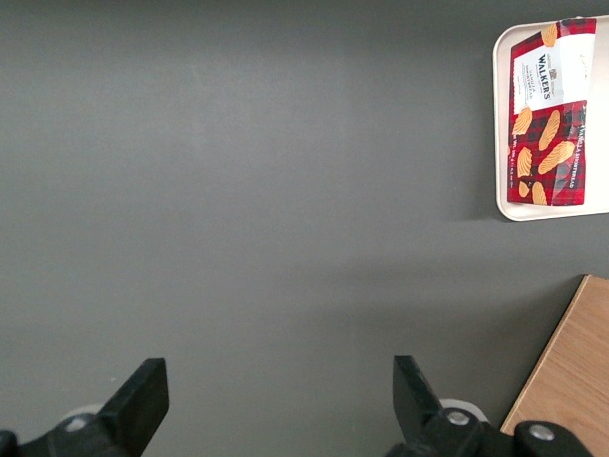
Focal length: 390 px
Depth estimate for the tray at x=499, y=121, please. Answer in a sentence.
As far as I can tell, the tray at x=499, y=121 is 545 millimetres from the camera.
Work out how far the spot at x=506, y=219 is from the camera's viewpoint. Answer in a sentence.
In this image, the depth of the spot at x=506, y=219 is roughly 566 millimetres.
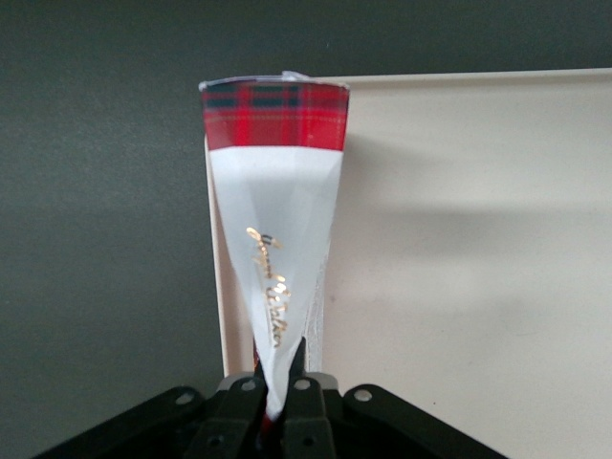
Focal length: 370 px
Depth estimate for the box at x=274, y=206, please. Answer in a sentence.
As far as I can tell, the box at x=274, y=206 is 115 millimetres from the camera.
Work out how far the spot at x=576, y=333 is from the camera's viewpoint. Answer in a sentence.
In this image, the depth of the spot at x=576, y=333 is roughly 242 millimetres.
